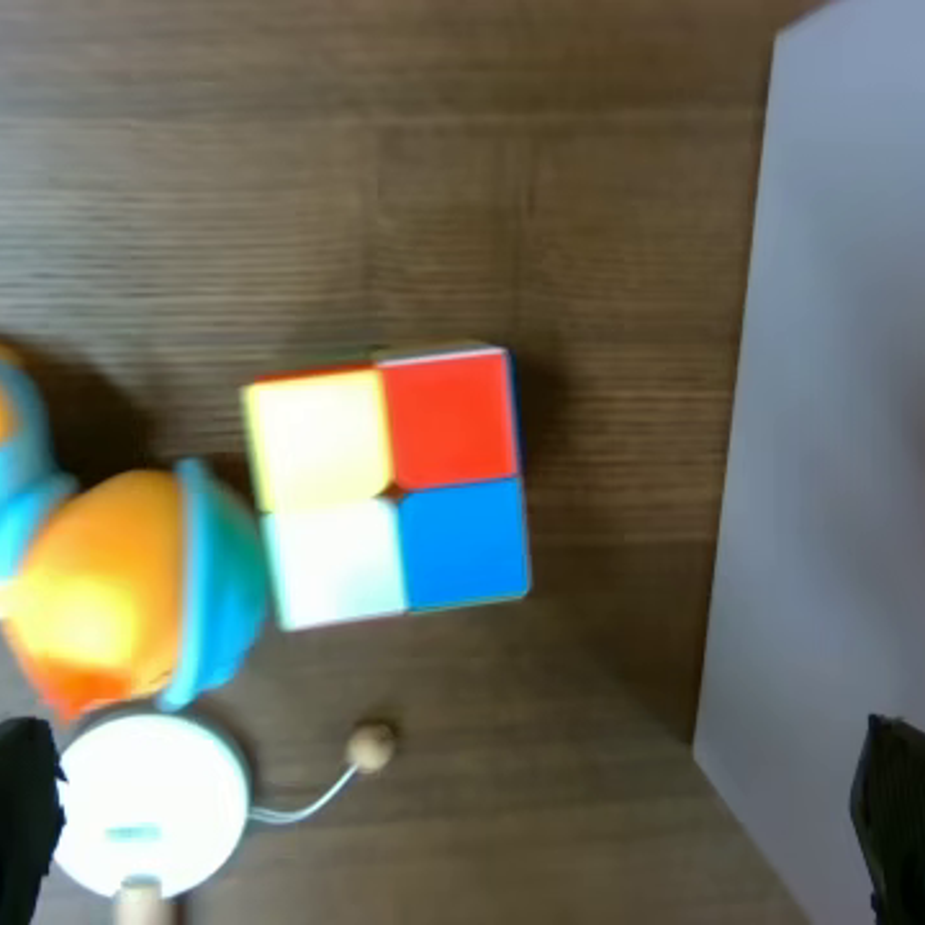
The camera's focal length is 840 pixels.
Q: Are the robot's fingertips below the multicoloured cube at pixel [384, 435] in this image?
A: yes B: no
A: A
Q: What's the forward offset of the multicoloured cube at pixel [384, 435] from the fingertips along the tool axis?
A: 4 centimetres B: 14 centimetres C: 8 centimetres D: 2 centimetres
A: C
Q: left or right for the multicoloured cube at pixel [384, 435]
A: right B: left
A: B
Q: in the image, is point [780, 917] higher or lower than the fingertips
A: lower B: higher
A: A
